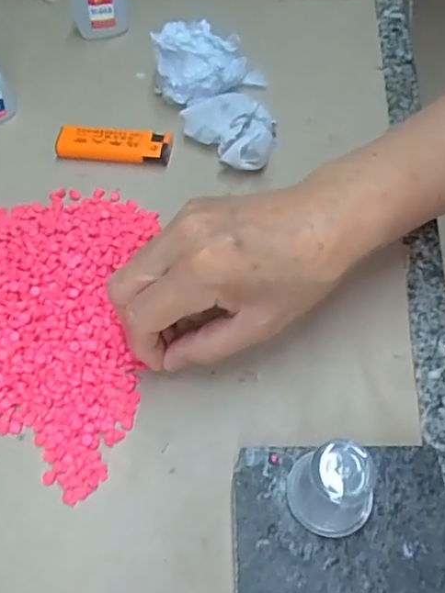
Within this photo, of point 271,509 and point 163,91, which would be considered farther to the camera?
point 163,91

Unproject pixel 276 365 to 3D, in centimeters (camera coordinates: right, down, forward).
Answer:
(3.0, 3.9, 31.8)

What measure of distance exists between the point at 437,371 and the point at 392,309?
0.044 meters

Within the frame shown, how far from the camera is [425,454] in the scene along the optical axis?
27.6cm

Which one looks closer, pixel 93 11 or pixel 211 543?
pixel 211 543

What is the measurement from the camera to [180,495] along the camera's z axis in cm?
28.4

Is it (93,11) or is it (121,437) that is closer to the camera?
(121,437)

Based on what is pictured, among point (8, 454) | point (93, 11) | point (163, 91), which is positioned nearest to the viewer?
point (8, 454)

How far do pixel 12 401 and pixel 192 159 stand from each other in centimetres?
20.7

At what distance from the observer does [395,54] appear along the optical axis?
474 millimetres

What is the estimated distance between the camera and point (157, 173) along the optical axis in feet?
1.318

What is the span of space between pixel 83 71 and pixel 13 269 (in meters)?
0.207

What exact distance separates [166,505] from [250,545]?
5.0cm

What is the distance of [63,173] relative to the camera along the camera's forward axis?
0.408 meters

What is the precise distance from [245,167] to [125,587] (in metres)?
0.262

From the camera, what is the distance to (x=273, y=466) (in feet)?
0.892

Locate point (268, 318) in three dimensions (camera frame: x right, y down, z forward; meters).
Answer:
(0.022, 0.011, 0.281)

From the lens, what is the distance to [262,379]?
1.035 ft

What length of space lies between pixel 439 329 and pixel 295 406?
3.93 inches

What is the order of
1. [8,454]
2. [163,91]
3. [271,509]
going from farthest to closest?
[163,91], [8,454], [271,509]

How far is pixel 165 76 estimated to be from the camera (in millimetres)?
417

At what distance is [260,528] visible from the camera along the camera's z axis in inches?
10.11

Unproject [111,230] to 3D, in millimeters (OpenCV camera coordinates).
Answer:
(-70, -42, 360)
